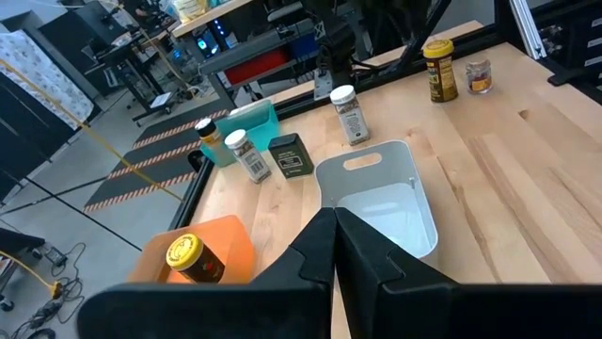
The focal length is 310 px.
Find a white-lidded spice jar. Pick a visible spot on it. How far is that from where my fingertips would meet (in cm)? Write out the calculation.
Where the fingertips would meet: pixel (331, 225), depth ~ 11.0 cm
White-lidded spice jar: pixel (343, 99), depth ~ 53.7 cm
Forward = object depth - fingertip depth = 53.7 - 11.0 = 42.7 cm
Right of the fingertips ~ 6.1 cm
Down from the fingertips ~ -14.8 cm
Distance = sqrt(forward**2 + right**2 + down**2) = sqrt(42.7**2 + 6.1**2 + (-14.8)**2) = 45.6 cm
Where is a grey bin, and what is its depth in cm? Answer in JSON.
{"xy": [377, 189], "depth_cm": 48.6}
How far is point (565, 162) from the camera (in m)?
0.390
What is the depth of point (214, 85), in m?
2.494
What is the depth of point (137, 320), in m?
0.036
